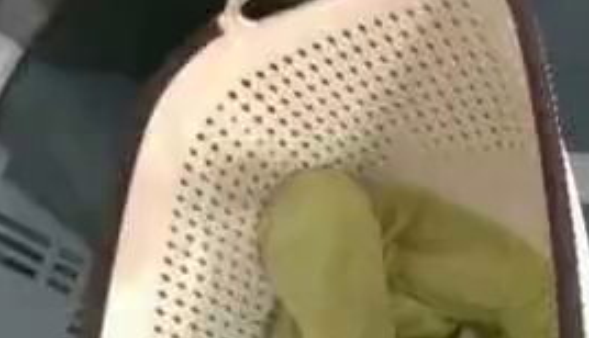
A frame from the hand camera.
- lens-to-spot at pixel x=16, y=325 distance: 63.3 cm.
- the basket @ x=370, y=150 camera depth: 57.6 cm.
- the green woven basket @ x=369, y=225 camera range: Not in the image.
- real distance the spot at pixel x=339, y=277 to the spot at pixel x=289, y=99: 13.5 cm.
